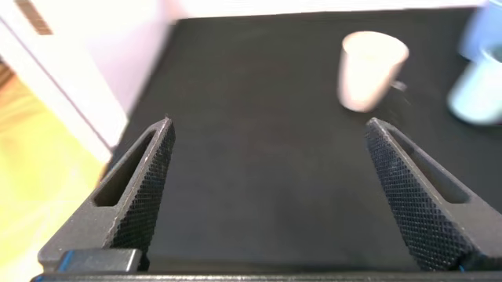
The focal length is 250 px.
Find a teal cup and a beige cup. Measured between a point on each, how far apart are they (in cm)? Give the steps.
Teal cup: pixel (479, 89), depth ≈ 33.0 cm
Beige cup: pixel (369, 70), depth ≈ 35.1 cm
Difference across the image ≈ 13.9 cm
Depth difference = 35.1 - 33.0 = 2.1 cm
Straight-line distance = sqrt(difference across the image^2 + depth difference^2) = sqrt(13.9^2 + 2.1^2) = 14.1 cm
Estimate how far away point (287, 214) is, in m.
0.316
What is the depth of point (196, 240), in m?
0.302
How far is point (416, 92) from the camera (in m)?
0.441
